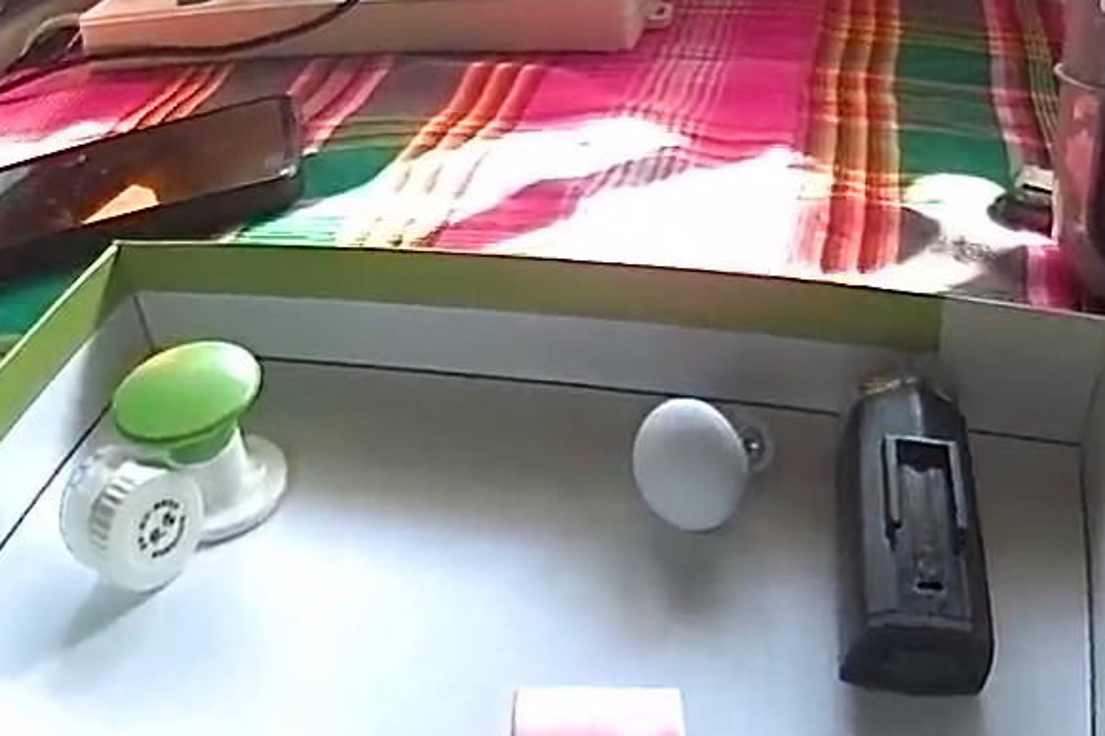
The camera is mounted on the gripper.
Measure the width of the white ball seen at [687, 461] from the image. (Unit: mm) 24
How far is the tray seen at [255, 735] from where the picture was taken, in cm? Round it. 21
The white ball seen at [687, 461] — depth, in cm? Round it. 23
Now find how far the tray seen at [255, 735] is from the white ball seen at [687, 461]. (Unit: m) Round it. 0.10
